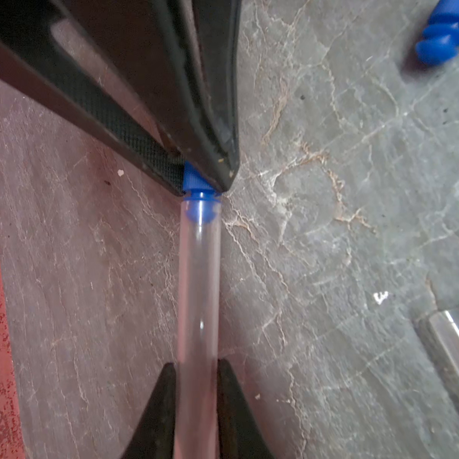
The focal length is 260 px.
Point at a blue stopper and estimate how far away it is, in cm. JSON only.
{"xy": [201, 192], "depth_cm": 9.6}
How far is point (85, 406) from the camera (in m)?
0.24
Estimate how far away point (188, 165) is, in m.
0.10
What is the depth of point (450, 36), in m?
0.09
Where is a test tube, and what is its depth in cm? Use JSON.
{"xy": [196, 410], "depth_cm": 8.9}
